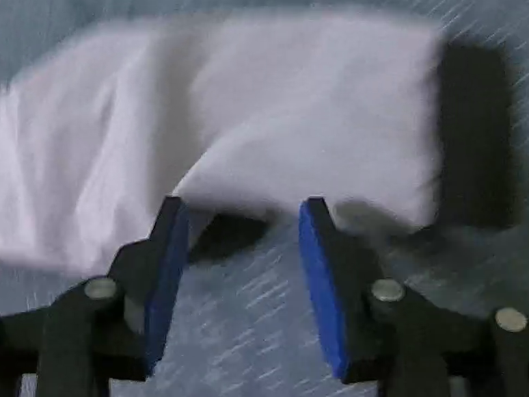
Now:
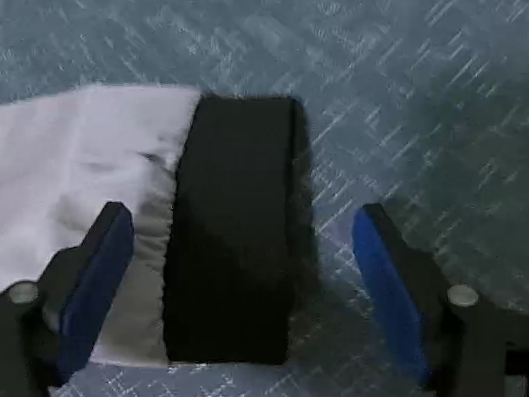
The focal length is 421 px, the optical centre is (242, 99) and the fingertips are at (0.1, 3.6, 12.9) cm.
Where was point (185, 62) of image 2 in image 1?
[414, 9]
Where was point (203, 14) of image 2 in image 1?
out of view
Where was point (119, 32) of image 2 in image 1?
out of view
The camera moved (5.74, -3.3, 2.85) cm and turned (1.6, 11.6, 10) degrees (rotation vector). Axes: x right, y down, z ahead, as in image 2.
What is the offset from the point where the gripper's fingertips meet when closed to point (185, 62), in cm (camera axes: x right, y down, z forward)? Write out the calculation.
In image 1: (414, 9)
Lens distortion: too large to triangulate
Depth by eye: about 17.2 cm
Right of the camera = (x - centre x) * depth / focal length = (185 - 242) * 17.2 / 421 = -2.3 cm
Down from the camera = (y - centre y) * depth / focal length = (62 - 99) * 17.2 / 421 = -1.5 cm
Offset = (right, down, depth) - fingertips = (-2.3, -1.5, 17.2) - (0.1, 3.6, 12.9) = (-2.4, -5.1, 4.3) cm
Would the fingertips close on that exact spot? no
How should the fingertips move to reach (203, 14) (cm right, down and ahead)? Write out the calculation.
In image 1: out of view, so can't triangulate
Depth by eye: about 17.9 cm
Right of the camera = (x - centre x) * depth / focal length = (203 - 242) * 17.9 / 421 = -1.7 cm
Down from the camera = (y - centre y) * depth / focal length = (14 - 99) * 17.9 / 421 = -3.6 cm
Offset = (right, down, depth) - fingertips = (-1.7, -3.6, 17.9) - (0.1, 3.6, 12.9) = (-1.8, -7.2, 5.0) cm
Would the fingertips close on that exact spot? no
